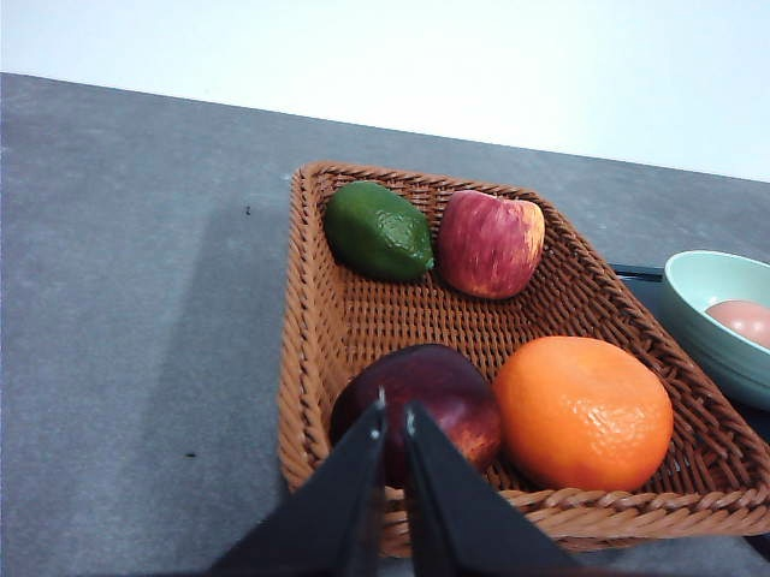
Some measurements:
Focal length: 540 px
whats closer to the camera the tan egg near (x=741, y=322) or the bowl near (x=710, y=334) The bowl, I think.
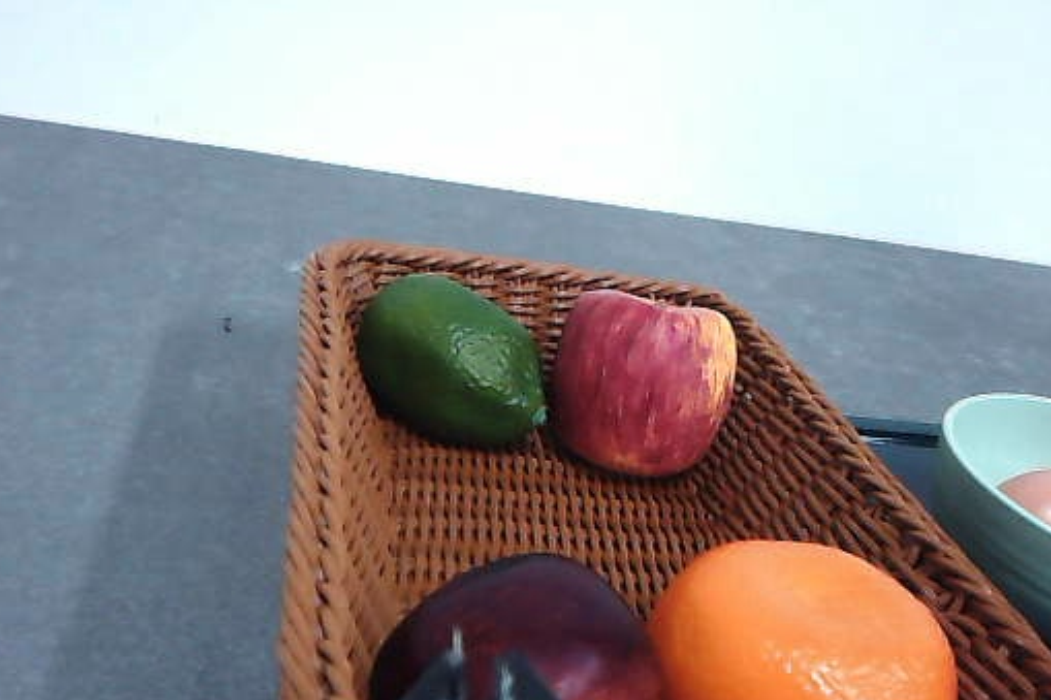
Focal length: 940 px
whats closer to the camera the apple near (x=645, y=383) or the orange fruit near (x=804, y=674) The orange fruit, I think.
